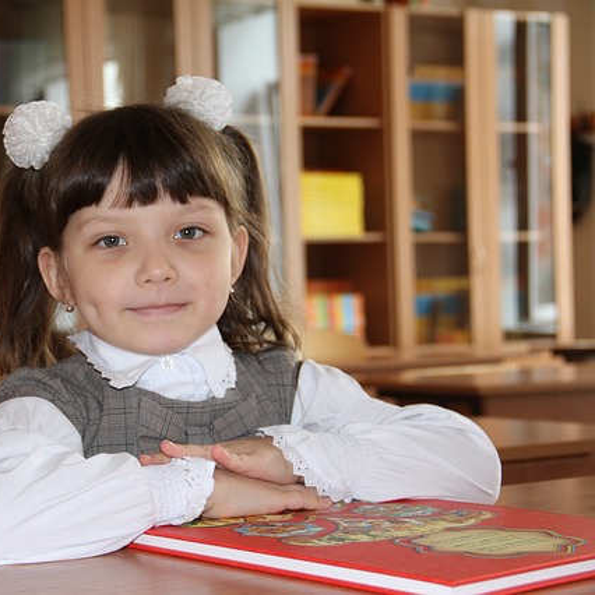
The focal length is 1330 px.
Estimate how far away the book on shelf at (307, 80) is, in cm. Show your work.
Edge pixels: (308, 53), (308, 115)
True size: about 24.5 cm
Size in pixels = 115 - 53 = 62 px
Depth = focal length * true size / size in pixels = 1330 * 24.5 / 62 = 525.6 cm
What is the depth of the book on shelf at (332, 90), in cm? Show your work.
Edge pixels: (346, 65), (317, 114)
True size: about 23.1 cm
Size in pixels = sqrt((346 - 317)^2 + (114 - 65)^2) = 57 px
Depth = focal length * true size / size in pixels = 1330 * 23.1 / 57 = 539.0 cm
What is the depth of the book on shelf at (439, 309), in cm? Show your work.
Edge pixels: (442, 276), (442, 343)
True size: about 27.6 cm
Size in pixels = 343 - 276 = 67 px
Depth = focal length * true size / size in pixels = 1330 * 27.6 / 67 = 547.9 cm
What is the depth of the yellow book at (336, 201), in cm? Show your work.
Edge pixels: (331, 171), (331, 239)
True size: about 27.0 cm
Size in pixels = 239 - 171 = 68 px
Depth = focal length * true size / size in pixels = 1330 * 27.0 / 68 = 528.1 cm
